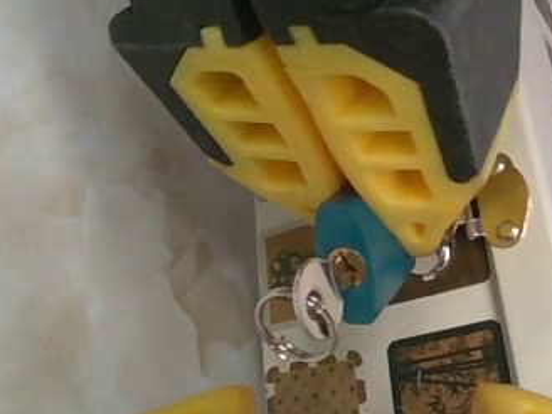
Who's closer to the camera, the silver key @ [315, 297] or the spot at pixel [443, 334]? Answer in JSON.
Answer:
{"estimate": "silver key @ [315, 297]"}
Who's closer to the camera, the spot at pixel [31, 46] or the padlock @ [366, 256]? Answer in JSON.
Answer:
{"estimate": "padlock @ [366, 256]"}
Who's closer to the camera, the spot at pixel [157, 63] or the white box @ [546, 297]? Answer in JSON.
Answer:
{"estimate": "spot at pixel [157, 63]"}
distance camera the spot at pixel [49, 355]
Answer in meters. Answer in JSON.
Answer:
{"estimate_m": 0.195}
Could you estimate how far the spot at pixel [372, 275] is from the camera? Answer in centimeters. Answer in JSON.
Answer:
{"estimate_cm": 12.4}
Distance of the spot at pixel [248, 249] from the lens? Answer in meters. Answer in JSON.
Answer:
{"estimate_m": 0.250}
